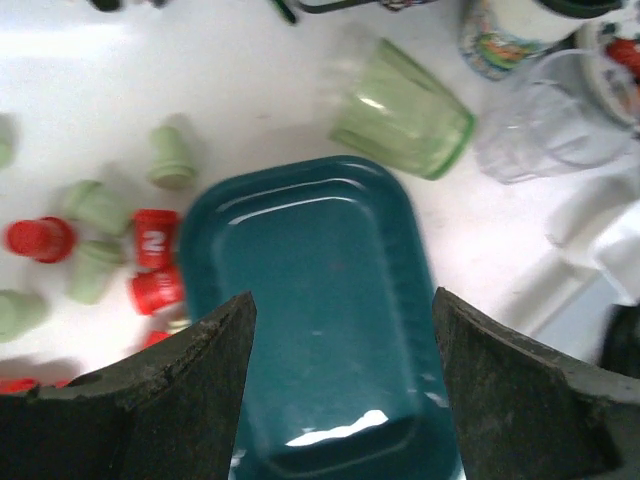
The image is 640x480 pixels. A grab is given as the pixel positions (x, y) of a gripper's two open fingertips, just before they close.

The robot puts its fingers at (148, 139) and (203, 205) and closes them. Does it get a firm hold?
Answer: No

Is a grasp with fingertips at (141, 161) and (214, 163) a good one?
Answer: Yes

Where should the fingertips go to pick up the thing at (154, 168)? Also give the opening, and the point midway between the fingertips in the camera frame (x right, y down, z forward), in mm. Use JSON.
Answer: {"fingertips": [[144, 160], [211, 159]], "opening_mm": 53, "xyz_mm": [-114, -65, 311]}

